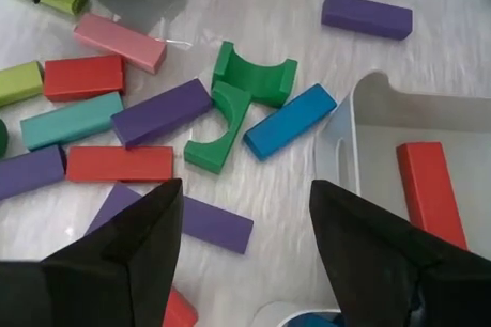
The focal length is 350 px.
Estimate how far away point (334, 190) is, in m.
0.09
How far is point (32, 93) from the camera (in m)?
0.27
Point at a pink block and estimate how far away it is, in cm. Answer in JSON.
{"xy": [101, 33], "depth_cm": 28.1}
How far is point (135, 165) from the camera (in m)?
0.25
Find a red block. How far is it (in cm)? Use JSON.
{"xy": [427, 182], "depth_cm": 25.4}
